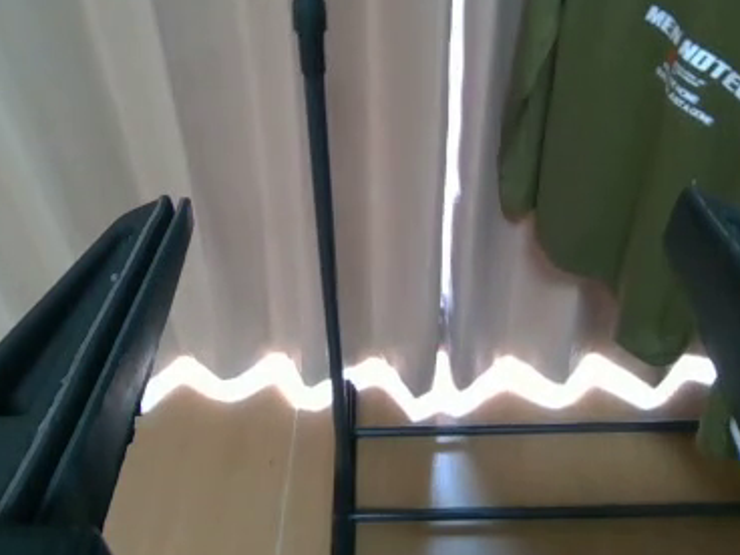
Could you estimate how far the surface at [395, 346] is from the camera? The camera is 1.239 metres from the surface at [395, 346].
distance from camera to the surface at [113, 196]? Looks like 1.039 metres.
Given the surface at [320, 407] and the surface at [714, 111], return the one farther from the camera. The surface at [320, 407].
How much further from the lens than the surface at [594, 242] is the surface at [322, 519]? by 0.256 metres
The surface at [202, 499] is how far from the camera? It's roughly 1.170 metres from the lens.
